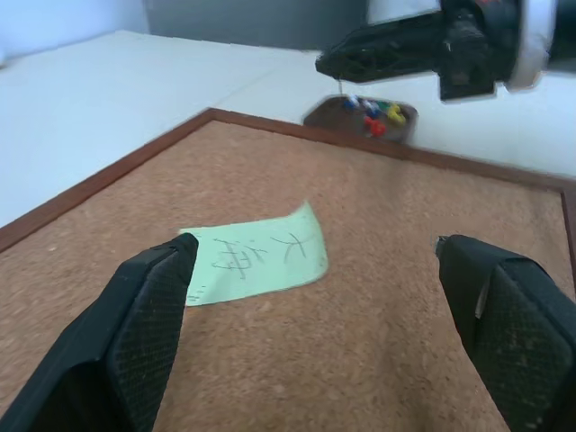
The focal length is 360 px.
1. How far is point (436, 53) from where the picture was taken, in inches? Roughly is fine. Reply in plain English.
Point (436, 53) lies at roughly 7 in from the camera.
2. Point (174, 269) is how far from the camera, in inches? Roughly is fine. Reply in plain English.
Point (174, 269) sits 3 in from the camera.
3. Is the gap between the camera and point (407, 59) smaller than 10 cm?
No
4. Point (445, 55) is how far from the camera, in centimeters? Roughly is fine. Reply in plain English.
Point (445, 55) sits 17 cm from the camera.
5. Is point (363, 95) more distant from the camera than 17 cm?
Yes
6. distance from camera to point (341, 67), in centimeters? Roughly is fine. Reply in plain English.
From the lens, point (341, 67) is about 21 cm away.
